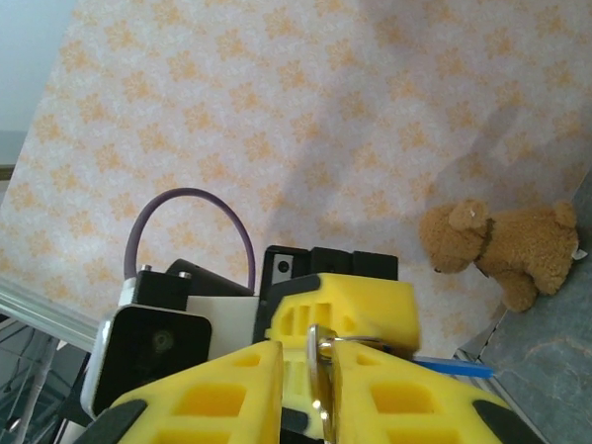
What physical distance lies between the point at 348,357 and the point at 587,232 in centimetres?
65.3

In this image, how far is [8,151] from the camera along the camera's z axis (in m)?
2.24

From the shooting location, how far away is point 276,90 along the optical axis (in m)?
0.69

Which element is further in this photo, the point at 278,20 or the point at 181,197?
the point at 181,197

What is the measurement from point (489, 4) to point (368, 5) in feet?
0.70

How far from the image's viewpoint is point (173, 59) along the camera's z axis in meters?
0.69

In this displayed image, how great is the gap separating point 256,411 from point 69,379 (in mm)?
6234

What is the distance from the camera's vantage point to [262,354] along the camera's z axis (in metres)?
0.08

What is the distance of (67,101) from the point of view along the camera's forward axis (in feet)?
2.34

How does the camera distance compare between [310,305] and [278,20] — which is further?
[278,20]

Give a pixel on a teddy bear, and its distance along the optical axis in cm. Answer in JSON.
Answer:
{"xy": [501, 244], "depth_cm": 59.1}

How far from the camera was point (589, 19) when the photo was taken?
65.3 centimetres

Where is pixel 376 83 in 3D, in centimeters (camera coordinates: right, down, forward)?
(14.5, -25.0, 68.6)

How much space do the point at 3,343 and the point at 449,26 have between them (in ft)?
17.71

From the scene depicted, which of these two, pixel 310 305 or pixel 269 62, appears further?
pixel 269 62

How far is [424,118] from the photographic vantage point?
692 millimetres

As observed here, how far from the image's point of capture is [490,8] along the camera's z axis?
0.66 metres

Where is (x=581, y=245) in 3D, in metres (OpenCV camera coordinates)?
(0.434, 0.036, 0.570)
